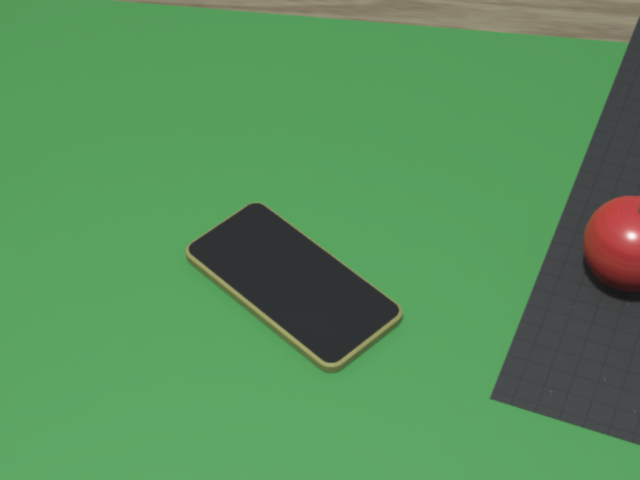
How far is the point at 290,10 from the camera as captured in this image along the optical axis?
153.3 centimetres

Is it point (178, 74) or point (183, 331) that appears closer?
point (183, 331)

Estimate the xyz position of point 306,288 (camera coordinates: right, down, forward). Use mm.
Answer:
(-9, 32, 911)

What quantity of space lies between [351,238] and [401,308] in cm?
7.7

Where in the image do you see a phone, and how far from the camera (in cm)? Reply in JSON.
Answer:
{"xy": [294, 286], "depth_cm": 91.2}

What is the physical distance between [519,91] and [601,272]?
0.711ft

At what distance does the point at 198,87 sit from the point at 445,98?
0.19 metres

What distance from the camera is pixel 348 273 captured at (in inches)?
36.22

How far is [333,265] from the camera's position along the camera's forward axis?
92.5cm

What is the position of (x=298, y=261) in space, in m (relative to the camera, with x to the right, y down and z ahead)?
(-0.015, 0.015, 0.928)

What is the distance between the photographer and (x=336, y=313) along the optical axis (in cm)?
89.6

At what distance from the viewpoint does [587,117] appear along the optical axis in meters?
1.04

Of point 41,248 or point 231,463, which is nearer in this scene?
point 231,463

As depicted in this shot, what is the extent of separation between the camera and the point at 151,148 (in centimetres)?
101.9

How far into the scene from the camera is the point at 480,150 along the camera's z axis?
1014 mm

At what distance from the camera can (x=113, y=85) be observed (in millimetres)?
1069

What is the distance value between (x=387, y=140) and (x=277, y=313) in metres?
0.19

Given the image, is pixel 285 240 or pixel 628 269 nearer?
pixel 628 269
